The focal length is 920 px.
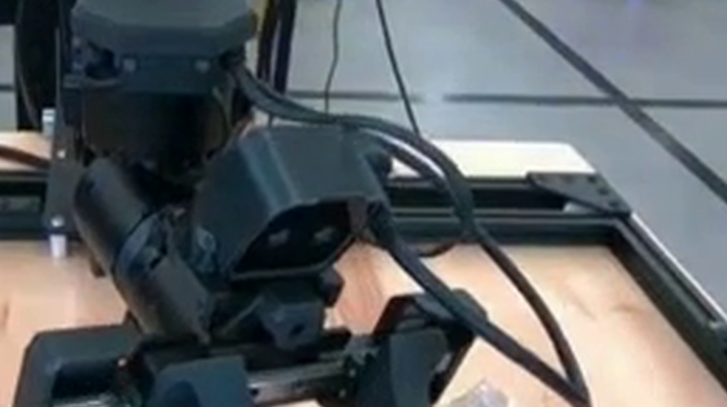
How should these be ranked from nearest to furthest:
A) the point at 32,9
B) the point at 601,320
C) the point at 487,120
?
the point at 601,320 < the point at 32,9 < the point at 487,120

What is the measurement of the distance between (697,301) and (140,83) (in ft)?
1.558

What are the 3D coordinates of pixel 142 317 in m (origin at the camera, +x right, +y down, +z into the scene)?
(-0.080, 0.041, 0.325)

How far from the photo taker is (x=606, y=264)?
0.733 m

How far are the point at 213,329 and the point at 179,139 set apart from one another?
73 mm

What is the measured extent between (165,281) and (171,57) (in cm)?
7.7

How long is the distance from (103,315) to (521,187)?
362 mm

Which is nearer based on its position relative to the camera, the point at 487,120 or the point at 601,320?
the point at 601,320

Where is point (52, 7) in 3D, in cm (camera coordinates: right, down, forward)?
(-32.8, -21.0, 95.0)

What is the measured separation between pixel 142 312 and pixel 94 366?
6.6 centimetres

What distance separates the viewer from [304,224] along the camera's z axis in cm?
30.1

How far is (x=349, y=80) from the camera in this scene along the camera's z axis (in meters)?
3.280

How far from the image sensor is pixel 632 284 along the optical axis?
71.4 cm

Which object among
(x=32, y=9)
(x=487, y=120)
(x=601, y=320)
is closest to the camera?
(x=601, y=320)

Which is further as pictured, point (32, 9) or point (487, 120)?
point (487, 120)

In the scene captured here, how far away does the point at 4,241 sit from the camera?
62.3 centimetres

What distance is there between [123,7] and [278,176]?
3.27 inches

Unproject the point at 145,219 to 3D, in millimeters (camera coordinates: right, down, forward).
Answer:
(-81, 5, 337)

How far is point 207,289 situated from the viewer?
12.05 inches

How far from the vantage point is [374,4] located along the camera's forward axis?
13.053 ft

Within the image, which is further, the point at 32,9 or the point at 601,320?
the point at 32,9

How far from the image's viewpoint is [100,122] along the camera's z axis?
327mm

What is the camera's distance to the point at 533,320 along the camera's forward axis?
65.0cm
